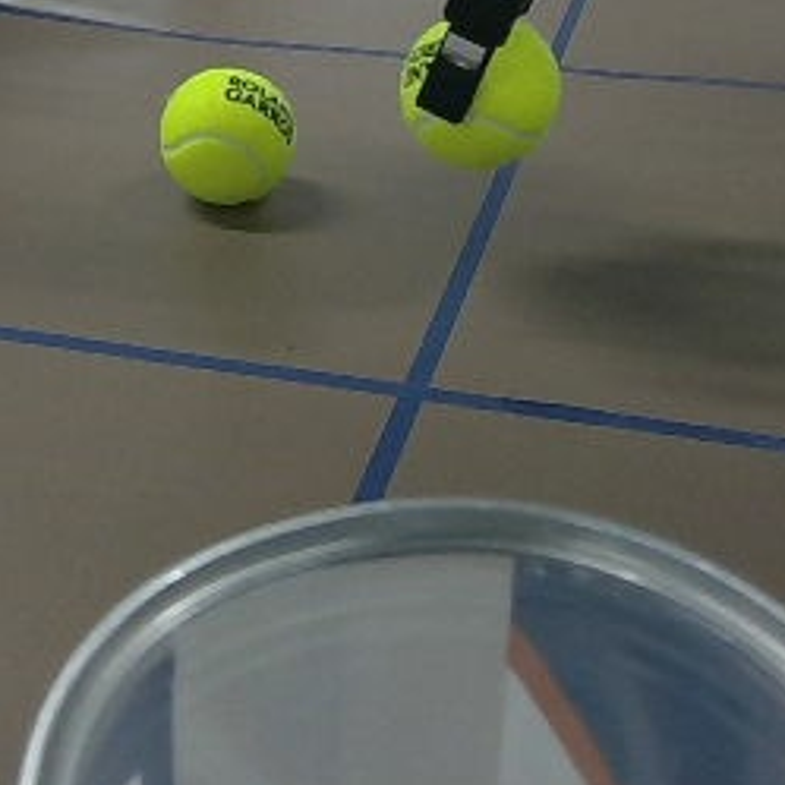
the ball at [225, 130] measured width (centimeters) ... 7
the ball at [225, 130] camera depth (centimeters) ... 71
